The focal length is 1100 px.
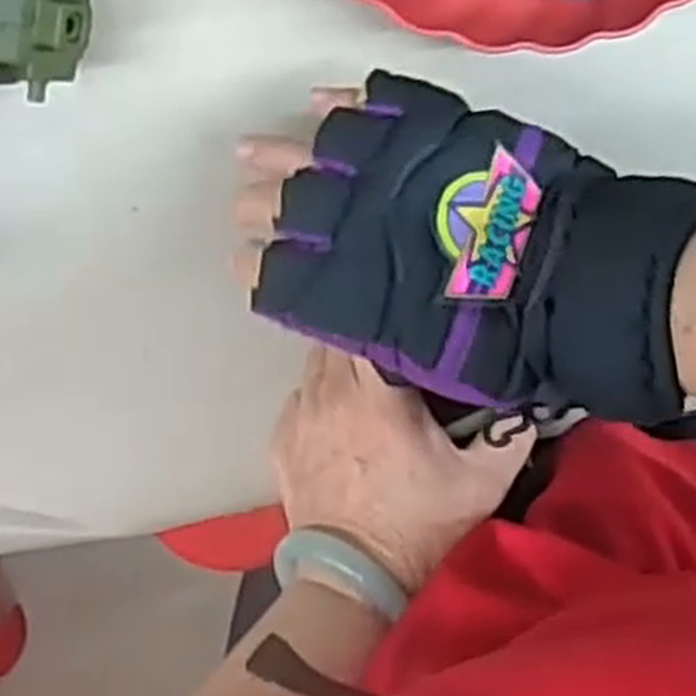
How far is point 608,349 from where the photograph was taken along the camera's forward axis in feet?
1.227

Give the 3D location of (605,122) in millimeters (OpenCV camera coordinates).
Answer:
(125, -109, 519)

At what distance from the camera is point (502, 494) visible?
0.452 metres

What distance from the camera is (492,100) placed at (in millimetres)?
503

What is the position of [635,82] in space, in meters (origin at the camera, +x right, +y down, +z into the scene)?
(0.140, -0.129, 0.517)

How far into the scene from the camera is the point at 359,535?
1.445ft

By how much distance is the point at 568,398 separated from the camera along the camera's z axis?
402 mm

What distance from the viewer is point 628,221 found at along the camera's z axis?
0.376 m

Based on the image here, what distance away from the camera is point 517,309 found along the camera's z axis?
1.291ft

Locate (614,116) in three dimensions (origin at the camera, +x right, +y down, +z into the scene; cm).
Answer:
(12.9, -11.2, 51.8)

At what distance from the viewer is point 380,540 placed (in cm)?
43.7

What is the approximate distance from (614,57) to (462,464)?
0.693 feet

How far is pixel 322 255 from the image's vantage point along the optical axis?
0.398 metres
